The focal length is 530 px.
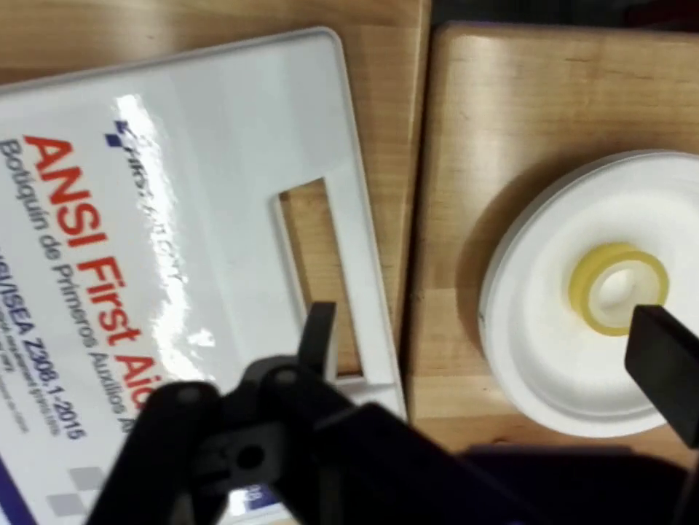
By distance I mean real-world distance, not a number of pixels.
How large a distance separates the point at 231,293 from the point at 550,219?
0.490ft

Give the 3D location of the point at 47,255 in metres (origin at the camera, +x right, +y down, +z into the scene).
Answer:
(-0.116, -0.003, 0.215)

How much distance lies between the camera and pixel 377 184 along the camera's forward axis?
0.25m

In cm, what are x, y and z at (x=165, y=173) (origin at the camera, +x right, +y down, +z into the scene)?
(-7.0, -3.4, 21.0)

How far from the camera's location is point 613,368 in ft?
0.92

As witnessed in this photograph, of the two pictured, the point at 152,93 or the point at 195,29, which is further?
the point at 195,29

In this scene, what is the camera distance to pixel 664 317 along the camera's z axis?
139mm

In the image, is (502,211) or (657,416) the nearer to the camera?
(502,211)

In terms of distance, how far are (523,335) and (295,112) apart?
0.15 metres

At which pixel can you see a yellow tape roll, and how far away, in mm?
(583, 285), 256 mm

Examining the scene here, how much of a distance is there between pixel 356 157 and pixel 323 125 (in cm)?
2.1

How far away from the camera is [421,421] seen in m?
0.30

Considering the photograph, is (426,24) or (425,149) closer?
(426,24)

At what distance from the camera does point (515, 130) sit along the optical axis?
0.25 metres

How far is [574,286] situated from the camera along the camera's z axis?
261 millimetres

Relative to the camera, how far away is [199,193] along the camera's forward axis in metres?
0.21

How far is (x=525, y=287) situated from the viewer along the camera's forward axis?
10.12 inches

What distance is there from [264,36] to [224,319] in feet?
0.39
